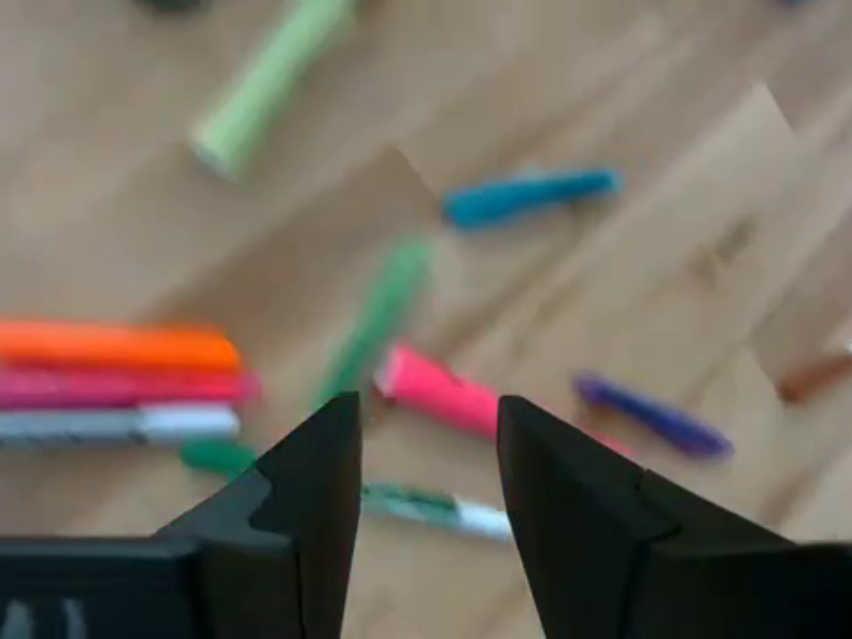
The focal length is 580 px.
Input: To retreat from the purple marker at 673,425, should a gripper at the image's centre head right or left in the picture?
Output: left
Input: To touch the orange marker at 34,343 and then the purple marker at 673,425, should the gripper travel to the right or left?
Output: right
Input: Moving from the green marker at 228,139 to the pink marker at 15,387, does the horizontal pixel coordinate increase?
Output: no
Input: Suppose a coordinate system puts the green marker at 228,139 at a higher x than the orange marker at 34,343. Toward which image side, left or right, does x increase?
Output: right
